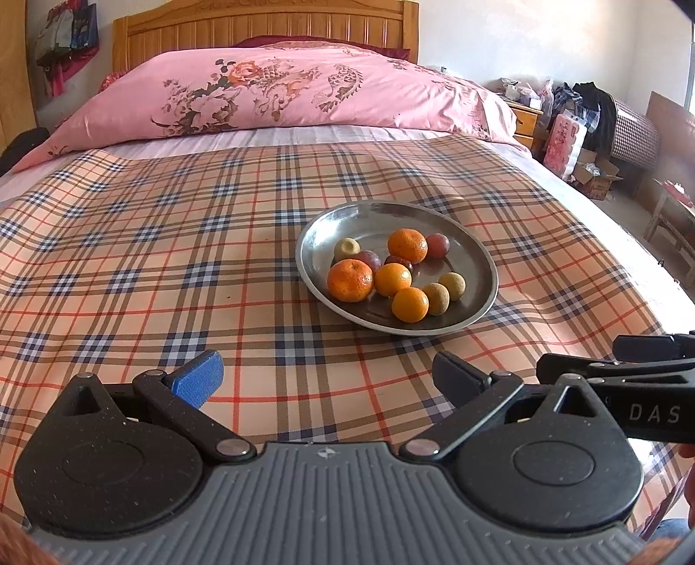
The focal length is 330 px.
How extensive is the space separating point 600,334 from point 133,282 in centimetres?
51.3

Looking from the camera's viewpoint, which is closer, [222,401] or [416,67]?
[222,401]

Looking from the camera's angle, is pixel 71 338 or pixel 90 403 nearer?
pixel 90 403

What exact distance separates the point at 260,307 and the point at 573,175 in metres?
2.600

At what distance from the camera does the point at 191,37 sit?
143.4cm

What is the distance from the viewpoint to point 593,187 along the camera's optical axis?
5.869 feet

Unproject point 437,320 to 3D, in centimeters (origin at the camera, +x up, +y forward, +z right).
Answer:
(-4.2, 28.5, 9.7)

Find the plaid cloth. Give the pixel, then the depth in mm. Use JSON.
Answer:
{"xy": [173, 270], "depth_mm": 333}

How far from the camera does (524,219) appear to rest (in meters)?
0.399

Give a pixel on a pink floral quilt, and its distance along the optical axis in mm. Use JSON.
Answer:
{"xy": [282, 91], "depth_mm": 758}

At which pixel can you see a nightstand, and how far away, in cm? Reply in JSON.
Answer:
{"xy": [526, 121], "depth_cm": 173.7}

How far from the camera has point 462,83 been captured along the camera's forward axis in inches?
41.26

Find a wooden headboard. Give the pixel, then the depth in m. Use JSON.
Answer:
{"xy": [260, 26], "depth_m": 1.475}

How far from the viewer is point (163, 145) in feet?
2.349

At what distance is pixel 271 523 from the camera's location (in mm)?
40

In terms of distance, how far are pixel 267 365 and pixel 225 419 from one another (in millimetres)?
56

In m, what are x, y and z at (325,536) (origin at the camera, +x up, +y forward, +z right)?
(-0.040, 0.038, -0.001)

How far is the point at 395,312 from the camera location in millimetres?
282

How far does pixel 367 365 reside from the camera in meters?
0.250

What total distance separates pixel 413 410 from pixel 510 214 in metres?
0.340

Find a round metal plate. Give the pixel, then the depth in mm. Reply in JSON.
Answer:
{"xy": [478, 257], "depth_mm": 339}

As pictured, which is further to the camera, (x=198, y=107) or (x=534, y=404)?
(x=198, y=107)
